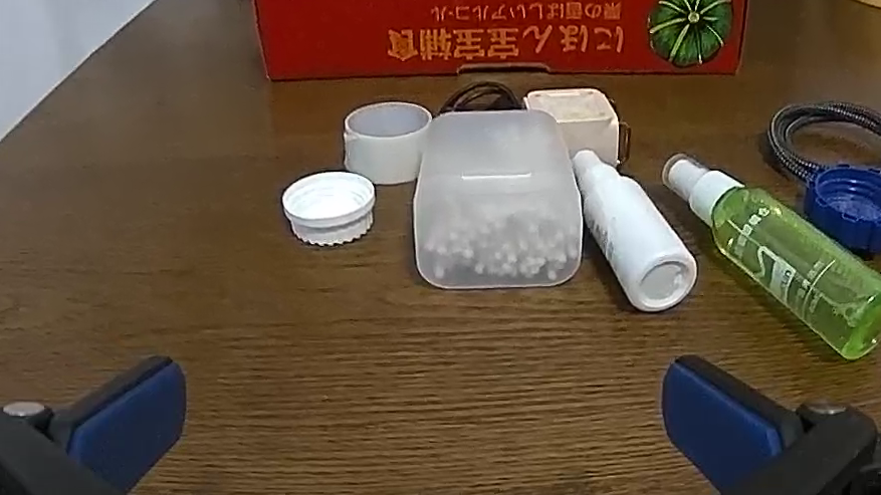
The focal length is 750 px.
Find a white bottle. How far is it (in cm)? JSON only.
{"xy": [650, 258], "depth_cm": 26.8}
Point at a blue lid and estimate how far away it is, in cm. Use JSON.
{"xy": [862, 208], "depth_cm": 31.2}
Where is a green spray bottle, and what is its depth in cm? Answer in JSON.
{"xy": [851, 307], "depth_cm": 23.2}
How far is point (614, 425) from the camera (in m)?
0.232
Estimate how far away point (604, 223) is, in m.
0.299
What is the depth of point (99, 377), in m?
0.264
